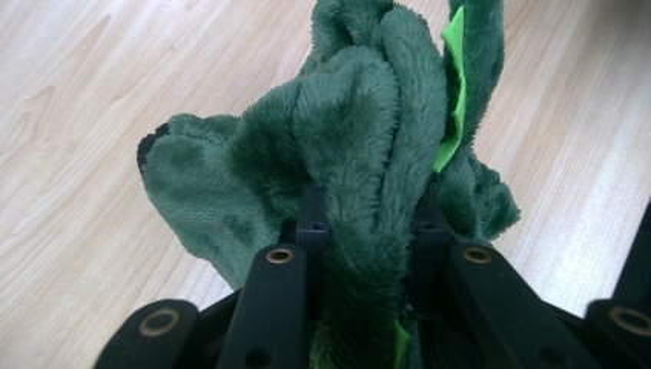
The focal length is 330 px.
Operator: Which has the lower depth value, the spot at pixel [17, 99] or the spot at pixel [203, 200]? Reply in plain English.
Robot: Between the spot at pixel [203, 200] and the spot at pixel [17, 99], the nearer to the camera turns out to be the spot at pixel [203, 200].
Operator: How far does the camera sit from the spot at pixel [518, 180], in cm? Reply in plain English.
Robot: From where the picture was taken, the spot at pixel [518, 180] is about 22.1 cm away.
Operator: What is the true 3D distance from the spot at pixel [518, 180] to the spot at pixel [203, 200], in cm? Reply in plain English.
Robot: The spot at pixel [518, 180] and the spot at pixel [203, 200] are 20.2 cm apart.
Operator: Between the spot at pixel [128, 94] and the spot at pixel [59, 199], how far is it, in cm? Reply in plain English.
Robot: The spot at pixel [59, 199] and the spot at pixel [128, 94] are 8.8 cm apart.
